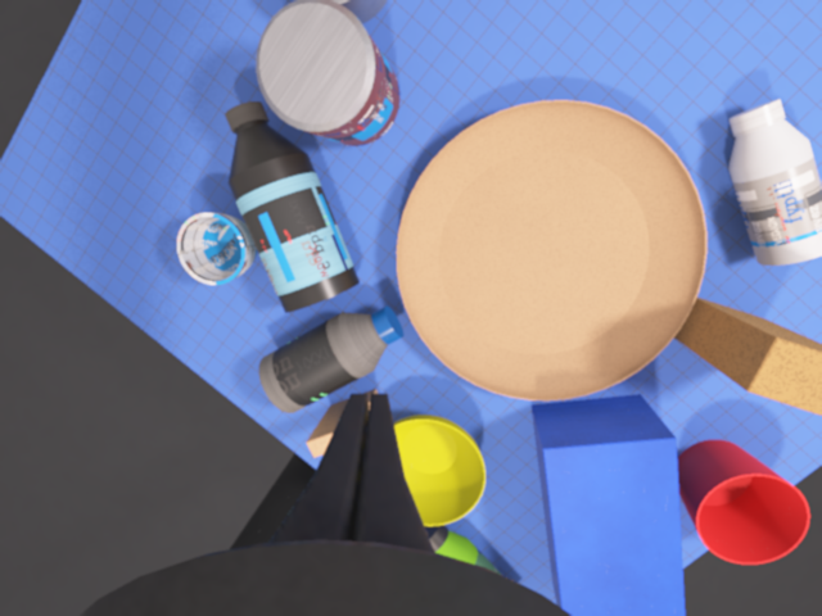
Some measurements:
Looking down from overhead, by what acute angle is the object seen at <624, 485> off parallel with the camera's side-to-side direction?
80°.
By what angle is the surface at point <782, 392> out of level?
0°.
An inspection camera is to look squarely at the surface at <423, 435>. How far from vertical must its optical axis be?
0°.
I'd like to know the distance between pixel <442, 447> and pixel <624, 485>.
6.3 in.
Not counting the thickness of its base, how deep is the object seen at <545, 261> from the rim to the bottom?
0.9 in.
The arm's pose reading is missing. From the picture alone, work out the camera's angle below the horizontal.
74°.
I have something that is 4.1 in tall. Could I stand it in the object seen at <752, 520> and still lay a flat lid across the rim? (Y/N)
N.
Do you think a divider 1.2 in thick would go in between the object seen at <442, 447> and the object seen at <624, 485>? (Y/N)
Y.
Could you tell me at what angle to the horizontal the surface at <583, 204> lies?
0°.
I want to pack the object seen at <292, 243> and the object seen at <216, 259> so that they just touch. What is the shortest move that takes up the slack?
0.2 in.
